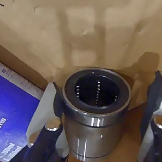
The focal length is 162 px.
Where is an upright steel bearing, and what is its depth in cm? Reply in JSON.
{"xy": [95, 114], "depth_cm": 9.7}
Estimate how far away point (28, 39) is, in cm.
12.2
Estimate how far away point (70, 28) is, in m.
0.116
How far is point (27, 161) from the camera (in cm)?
7.2
